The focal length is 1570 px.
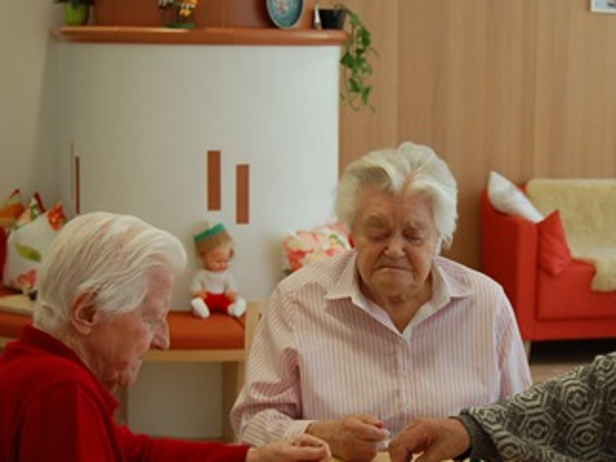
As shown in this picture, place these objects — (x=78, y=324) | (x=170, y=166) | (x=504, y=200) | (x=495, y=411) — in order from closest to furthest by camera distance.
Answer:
(x=78, y=324), (x=495, y=411), (x=170, y=166), (x=504, y=200)

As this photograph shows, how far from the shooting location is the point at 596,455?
275 cm

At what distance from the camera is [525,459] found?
2.72 m

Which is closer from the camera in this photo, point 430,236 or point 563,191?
point 430,236

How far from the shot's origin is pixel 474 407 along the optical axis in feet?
9.53

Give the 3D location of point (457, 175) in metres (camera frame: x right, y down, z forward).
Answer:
(0.78, -0.29, 8.24)

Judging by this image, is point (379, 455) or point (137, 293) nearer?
point (137, 293)

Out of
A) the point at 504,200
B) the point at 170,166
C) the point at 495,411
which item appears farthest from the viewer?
the point at 504,200

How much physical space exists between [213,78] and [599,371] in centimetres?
318

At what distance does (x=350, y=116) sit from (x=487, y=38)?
85 centimetres

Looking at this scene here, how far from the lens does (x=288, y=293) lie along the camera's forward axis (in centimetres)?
321

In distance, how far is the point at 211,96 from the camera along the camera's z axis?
18.8 ft

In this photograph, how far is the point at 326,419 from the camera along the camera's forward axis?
10.1 ft

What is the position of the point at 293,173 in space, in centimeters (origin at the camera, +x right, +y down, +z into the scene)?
(-5, -21, 584)

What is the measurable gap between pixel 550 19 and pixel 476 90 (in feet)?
1.80

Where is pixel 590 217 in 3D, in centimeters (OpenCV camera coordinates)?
(147, -7, 812)

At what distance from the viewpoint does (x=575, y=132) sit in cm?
842

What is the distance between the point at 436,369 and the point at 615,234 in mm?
5157

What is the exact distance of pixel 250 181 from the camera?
5797 millimetres

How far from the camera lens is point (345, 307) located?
124 inches

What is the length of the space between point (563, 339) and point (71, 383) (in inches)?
235

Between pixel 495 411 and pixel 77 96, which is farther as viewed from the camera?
pixel 77 96

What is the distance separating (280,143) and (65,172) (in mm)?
1032
